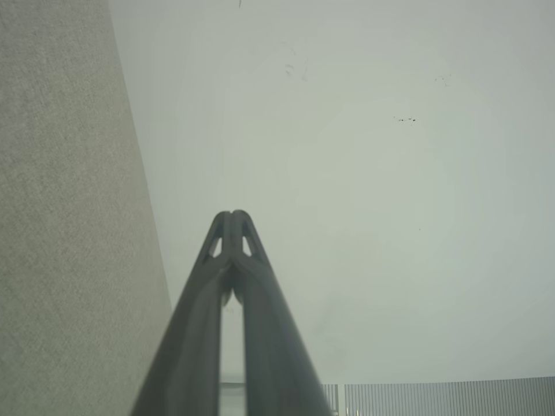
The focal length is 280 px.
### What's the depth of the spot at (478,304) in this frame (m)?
0.922m

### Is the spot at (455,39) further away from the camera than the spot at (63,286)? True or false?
true

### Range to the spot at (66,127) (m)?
0.202m

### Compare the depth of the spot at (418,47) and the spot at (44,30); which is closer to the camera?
the spot at (44,30)

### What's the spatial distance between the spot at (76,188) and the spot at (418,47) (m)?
0.589m

